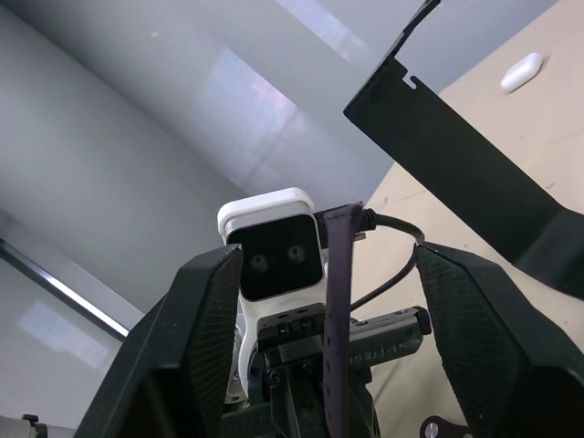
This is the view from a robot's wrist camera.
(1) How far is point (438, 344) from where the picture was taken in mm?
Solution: 89
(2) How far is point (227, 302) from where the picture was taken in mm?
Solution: 82
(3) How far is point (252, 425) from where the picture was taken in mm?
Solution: 137
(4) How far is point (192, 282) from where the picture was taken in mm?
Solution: 73
